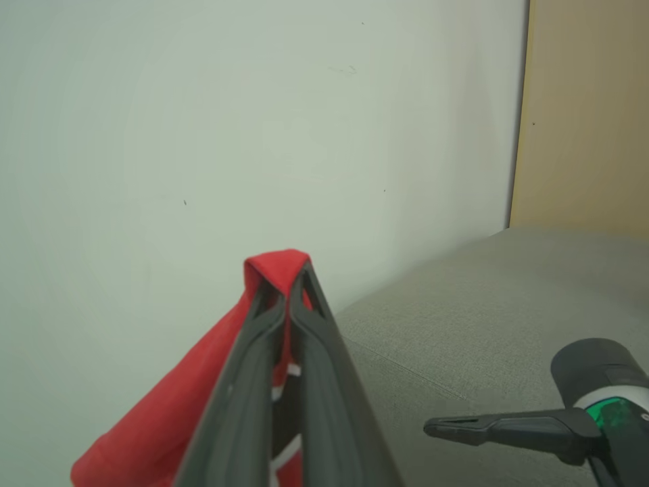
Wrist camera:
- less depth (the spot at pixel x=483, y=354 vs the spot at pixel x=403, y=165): the spot at pixel x=483, y=354
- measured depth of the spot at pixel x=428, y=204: 1139 millimeters
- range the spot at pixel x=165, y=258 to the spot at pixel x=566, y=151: 1258 millimeters
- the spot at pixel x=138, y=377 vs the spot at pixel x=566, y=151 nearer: the spot at pixel x=138, y=377
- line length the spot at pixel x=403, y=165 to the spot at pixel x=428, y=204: 196 millimeters
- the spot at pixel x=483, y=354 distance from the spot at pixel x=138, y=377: 611 millimeters
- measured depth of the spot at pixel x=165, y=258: 582 millimeters
